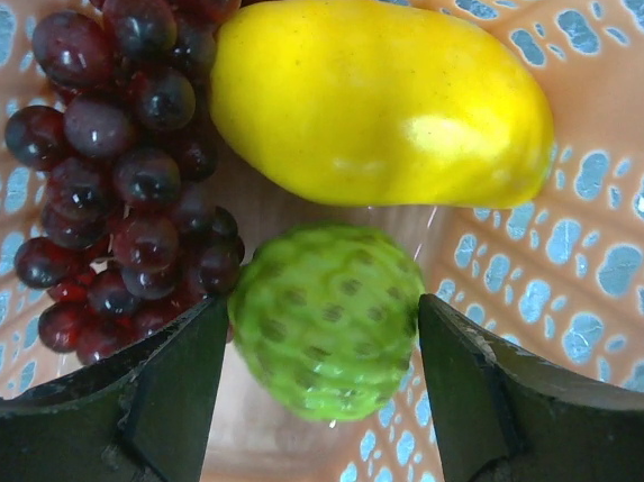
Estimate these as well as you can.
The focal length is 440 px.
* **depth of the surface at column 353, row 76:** 12.7 centimetres
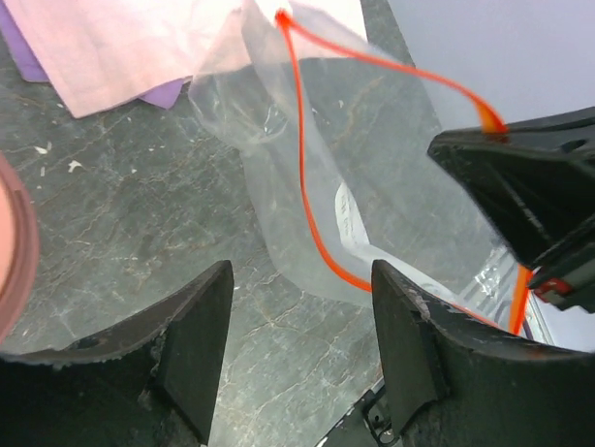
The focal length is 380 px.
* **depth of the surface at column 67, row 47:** 32.0 centimetres
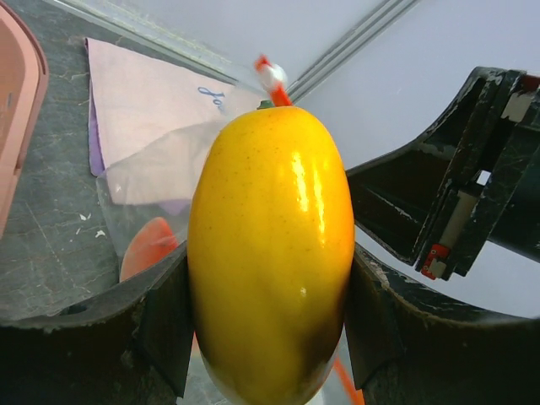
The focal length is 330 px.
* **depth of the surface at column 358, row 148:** 75.0 centimetres
